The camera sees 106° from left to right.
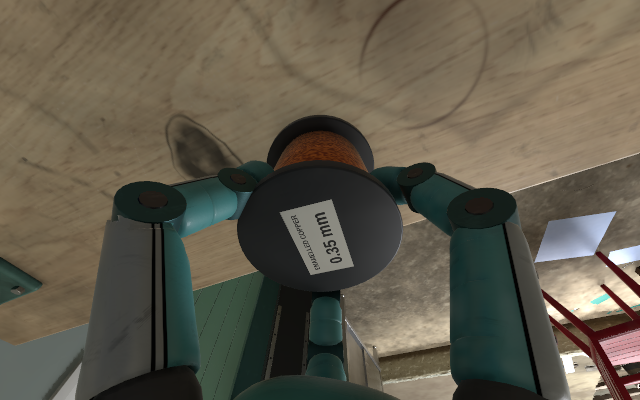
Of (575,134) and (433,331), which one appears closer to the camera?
(575,134)

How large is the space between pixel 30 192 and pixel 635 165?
2065 millimetres

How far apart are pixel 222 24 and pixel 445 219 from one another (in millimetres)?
199

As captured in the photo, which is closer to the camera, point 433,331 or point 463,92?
point 463,92

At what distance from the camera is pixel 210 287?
1.184m

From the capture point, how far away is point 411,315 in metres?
1.888

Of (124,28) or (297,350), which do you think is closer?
(124,28)

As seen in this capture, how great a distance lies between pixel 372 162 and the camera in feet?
0.572

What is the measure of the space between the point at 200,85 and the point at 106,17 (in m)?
0.072

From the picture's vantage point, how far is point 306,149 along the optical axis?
131mm

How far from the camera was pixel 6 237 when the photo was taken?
0.297m

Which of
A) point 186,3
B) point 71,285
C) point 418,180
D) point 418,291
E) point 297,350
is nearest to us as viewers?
point 418,180

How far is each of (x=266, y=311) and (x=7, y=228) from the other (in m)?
0.557

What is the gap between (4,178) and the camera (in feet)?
0.823

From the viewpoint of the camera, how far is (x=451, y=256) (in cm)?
7.1

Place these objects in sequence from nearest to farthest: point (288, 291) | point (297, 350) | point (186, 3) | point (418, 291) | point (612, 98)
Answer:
point (186, 3) → point (612, 98) → point (297, 350) → point (288, 291) → point (418, 291)

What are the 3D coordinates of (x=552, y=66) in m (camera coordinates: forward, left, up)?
(0.184, -0.178, 0.102)

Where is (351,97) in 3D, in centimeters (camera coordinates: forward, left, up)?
(19.9, -2.6, 8.5)

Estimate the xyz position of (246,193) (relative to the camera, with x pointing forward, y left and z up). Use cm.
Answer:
(10.0, 3.1, 0.3)

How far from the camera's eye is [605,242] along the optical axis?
1437mm

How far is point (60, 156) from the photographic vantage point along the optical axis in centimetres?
23.6

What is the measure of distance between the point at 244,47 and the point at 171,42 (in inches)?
2.17

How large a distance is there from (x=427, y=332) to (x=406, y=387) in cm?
72.4
